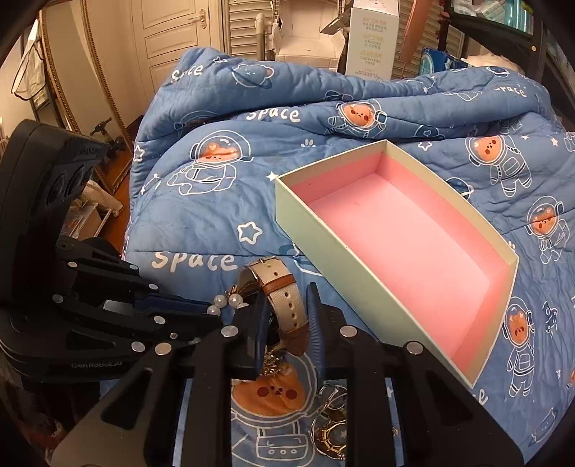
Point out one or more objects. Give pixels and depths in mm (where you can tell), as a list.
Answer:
- white door (173,43)
- mint box (323,244): 146 mm
- tall white carton (374,40)
- watch (284,287): 109 mm

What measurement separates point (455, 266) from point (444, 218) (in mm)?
53

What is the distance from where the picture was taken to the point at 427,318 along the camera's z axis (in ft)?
0.478

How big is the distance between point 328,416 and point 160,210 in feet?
0.745

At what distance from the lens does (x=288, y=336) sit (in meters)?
0.108

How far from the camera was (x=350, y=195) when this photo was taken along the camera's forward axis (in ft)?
0.743

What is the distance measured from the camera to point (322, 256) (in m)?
0.155

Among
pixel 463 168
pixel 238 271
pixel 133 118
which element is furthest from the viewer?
pixel 133 118

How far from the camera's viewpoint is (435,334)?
13.6cm

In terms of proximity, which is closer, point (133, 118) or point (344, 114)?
point (344, 114)

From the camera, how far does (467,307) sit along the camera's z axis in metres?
0.147

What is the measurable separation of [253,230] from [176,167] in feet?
0.478

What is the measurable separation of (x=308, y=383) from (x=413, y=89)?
427mm

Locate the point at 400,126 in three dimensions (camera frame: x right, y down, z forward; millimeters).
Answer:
(159, -147, 254)

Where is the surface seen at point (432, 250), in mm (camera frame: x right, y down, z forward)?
(145, 18, 186)

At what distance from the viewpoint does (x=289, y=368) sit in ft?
0.408

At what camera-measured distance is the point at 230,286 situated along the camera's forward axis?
159 millimetres

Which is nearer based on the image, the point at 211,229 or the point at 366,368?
the point at 366,368
